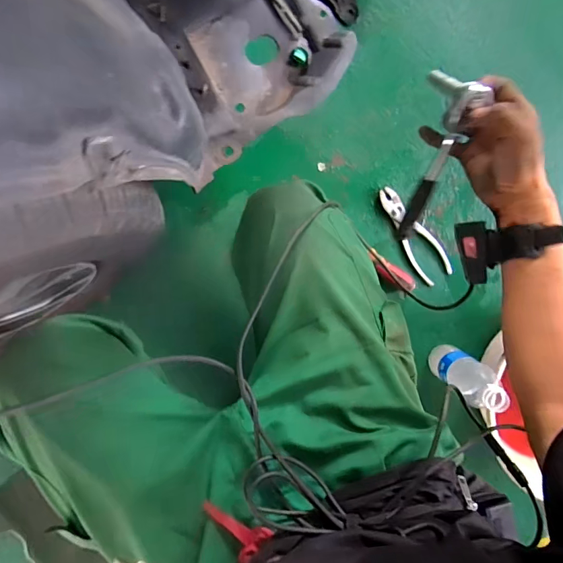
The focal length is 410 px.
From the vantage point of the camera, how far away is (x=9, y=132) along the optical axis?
0.656 feet

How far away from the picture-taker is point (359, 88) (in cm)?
71.1

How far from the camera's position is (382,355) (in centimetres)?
44.8

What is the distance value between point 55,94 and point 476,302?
662 mm

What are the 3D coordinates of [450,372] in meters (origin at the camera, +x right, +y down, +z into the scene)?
(0.276, 0.147, 0.652)

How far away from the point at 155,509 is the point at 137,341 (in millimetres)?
188

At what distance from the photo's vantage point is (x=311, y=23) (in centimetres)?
55.6

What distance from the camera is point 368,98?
2.350 feet

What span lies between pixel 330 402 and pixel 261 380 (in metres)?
0.082

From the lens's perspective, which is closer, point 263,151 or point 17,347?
point 17,347

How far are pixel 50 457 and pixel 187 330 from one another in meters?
0.341

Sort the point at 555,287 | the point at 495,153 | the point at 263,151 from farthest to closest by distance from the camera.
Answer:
the point at 263,151 > the point at 495,153 > the point at 555,287

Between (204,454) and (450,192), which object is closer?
(204,454)

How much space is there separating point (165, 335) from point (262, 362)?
1.093 feet

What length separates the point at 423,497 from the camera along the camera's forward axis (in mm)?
412

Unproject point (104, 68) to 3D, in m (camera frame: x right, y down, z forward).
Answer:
(-0.109, -0.132, 0.261)

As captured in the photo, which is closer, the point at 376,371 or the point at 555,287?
the point at 555,287

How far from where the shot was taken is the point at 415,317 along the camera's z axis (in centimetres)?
75.8

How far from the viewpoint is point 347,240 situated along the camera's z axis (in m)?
0.506

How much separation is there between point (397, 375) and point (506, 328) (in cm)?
12.5

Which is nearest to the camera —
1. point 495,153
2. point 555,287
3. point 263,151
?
point 555,287

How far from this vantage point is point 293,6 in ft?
1.832

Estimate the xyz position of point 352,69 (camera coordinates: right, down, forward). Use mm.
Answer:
(124, -364, 704)
